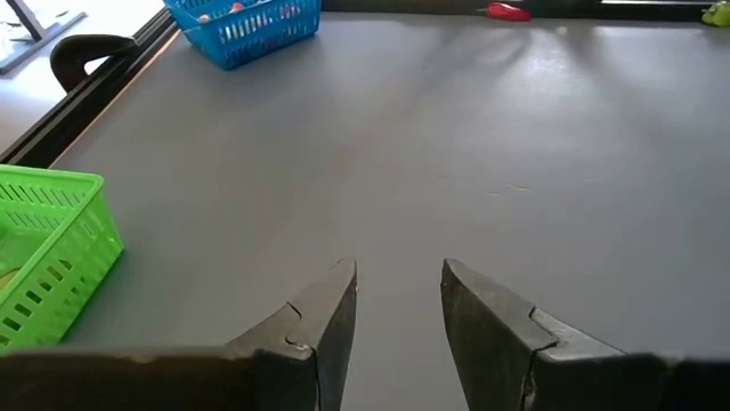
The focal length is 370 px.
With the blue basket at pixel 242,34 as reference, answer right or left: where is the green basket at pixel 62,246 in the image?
Left.
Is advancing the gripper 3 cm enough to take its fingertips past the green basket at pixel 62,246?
No.
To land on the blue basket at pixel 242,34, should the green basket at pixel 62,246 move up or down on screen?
Up.
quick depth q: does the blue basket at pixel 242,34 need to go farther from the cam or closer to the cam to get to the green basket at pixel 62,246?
Closer.
